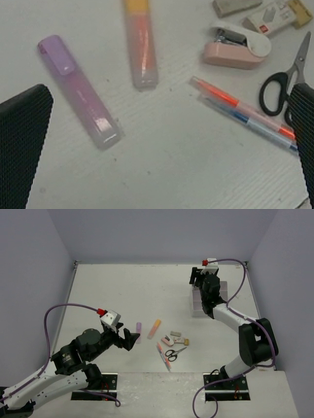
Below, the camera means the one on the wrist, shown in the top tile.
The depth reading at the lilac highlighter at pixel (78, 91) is 37 centimetres.
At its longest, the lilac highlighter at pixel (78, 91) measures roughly 12 centimetres.
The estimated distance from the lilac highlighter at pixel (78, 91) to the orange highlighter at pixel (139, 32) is 8 centimetres.
